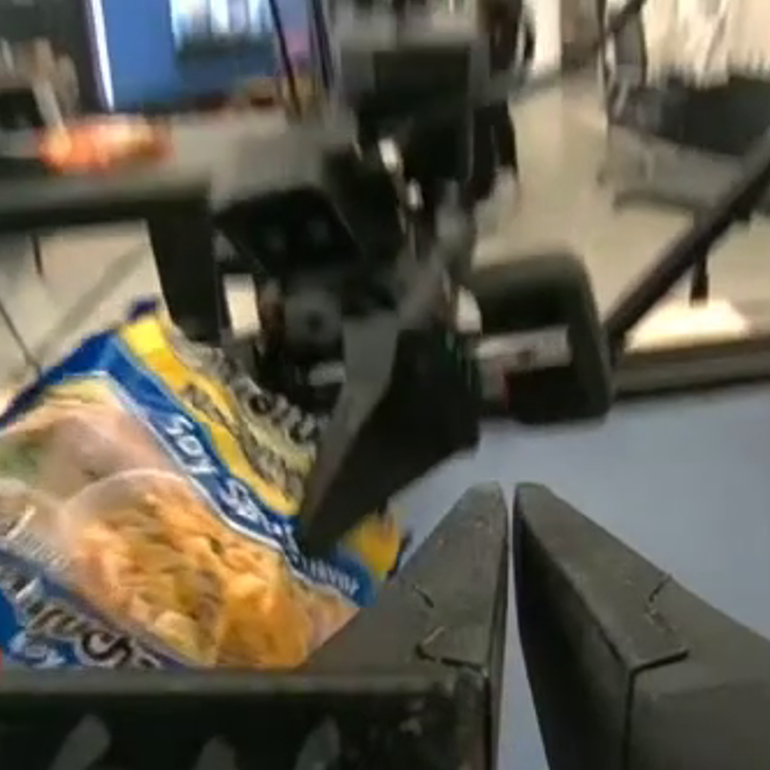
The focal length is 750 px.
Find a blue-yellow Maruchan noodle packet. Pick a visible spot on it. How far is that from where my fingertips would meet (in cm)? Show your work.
Where the fingertips would meet: at (509, 514), depth ~ 11.0 cm
Blue-yellow Maruchan noodle packet: at (96, 522), depth ~ 18.0 cm
Ahead = object depth - fingertip depth = 18.0 - 11.0 = 7.0 cm
Right of the fingertips ~ -9.3 cm
Down from the fingertips ~ 1.5 cm
Total distance = sqrt(ahead**2 + right**2 + down**2) = sqrt(7.0**2 + (-9.3)**2 + 1.5**2) = 11.7 cm
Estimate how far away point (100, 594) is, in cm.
17.6
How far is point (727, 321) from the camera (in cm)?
70.0
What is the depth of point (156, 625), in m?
0.180
